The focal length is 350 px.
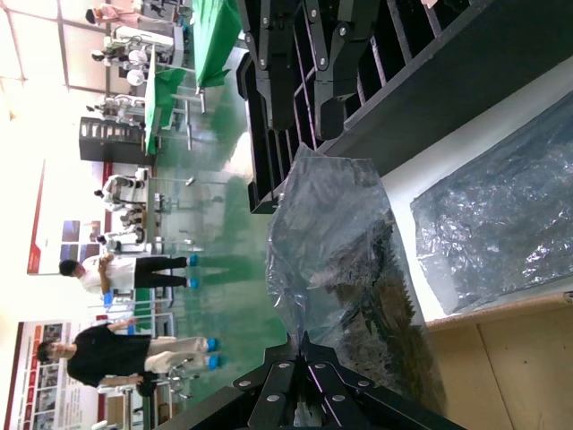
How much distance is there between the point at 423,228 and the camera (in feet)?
1.51

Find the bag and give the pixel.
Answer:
[345, 260]

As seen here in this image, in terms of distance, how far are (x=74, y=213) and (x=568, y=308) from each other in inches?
319.45

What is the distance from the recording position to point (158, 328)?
6193 mm

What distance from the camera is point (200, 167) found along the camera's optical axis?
16.337ft

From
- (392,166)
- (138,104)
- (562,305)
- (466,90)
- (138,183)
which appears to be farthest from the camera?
(138,104)

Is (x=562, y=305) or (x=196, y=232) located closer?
(x=562, y=305)

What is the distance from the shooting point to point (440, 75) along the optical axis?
0.35 m

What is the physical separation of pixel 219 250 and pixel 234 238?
50.3 cm

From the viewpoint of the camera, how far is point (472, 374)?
0.43 metres

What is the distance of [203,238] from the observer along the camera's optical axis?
15.200 feet

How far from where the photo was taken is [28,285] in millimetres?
6389

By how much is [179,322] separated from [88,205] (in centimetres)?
335.9

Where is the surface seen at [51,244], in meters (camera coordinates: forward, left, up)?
(6.746, 4.510, -0.598)

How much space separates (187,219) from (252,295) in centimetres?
274.0

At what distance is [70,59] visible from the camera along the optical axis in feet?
21.45

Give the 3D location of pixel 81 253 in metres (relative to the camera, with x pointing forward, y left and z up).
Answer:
(6.877, 4.005, -0.784)

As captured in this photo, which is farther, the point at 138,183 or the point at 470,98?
the point at 138,183
